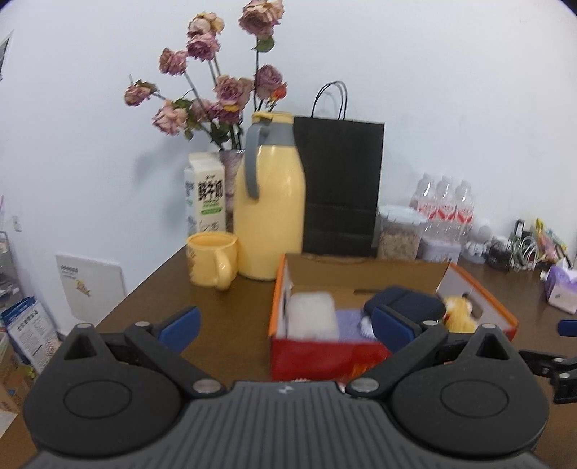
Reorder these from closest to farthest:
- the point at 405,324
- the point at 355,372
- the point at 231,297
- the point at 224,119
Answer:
the point at 405,324
the point at 355,372
the point at 231,297
the point at 224,119

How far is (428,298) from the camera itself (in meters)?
0.300

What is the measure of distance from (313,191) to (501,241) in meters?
0.601

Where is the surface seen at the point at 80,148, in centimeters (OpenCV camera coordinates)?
(-74.6, -33.6, 71.8)

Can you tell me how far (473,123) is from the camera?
0.589m

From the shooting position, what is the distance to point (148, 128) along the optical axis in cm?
68.7

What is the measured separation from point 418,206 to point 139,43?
994 mm

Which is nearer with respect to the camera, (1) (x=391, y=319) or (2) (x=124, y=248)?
(1) (x=391, y=319)

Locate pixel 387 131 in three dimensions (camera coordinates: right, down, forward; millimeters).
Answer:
(265, -290, 635)

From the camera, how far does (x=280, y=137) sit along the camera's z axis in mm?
456

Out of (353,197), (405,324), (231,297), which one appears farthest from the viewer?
(353,197)

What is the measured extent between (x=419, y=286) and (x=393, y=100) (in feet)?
1.575

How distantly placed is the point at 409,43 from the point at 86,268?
1.357 metres

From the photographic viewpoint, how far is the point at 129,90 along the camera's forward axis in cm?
45.9

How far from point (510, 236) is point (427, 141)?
450 millimetres

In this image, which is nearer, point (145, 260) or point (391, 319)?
point (391, 319)

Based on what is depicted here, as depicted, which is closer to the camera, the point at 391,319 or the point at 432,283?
the point at 391,319

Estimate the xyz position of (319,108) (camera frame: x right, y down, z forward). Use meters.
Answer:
(0.084, -0.344, 0.632)

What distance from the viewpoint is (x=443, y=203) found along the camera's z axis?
2.097ft

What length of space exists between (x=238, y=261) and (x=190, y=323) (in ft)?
1.305

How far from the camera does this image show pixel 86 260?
84.8cm

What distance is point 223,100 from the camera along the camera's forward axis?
45.5 centimetres

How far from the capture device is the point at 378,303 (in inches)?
14.27
